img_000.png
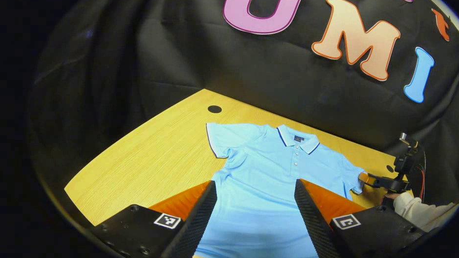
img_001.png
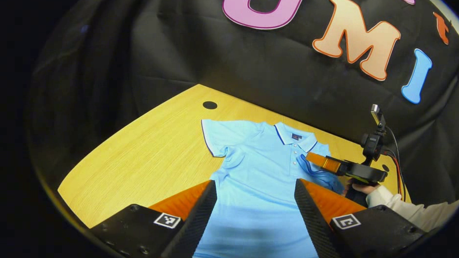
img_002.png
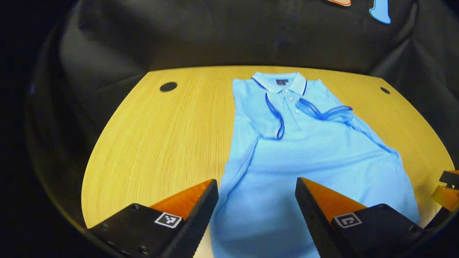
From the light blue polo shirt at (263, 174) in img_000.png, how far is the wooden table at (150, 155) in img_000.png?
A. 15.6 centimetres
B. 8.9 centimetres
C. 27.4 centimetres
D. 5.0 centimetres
C
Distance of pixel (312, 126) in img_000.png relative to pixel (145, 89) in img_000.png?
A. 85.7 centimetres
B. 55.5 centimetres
A
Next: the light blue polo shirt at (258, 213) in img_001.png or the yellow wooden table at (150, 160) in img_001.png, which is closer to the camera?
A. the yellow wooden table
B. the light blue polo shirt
B
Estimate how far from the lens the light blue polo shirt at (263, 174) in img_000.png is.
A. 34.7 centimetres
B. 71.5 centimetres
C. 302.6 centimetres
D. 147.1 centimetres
A
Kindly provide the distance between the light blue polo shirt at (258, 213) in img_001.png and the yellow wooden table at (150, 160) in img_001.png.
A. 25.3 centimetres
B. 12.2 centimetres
A
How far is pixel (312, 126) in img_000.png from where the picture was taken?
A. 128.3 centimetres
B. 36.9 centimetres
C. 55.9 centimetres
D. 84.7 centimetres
C
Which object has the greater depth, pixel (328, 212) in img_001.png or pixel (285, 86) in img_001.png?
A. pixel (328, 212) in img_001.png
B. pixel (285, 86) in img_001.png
B
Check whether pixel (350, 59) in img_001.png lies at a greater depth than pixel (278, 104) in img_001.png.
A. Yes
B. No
B
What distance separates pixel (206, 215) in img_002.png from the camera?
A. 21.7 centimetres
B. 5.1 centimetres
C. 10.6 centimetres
C
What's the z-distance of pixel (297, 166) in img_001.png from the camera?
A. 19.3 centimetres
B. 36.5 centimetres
B
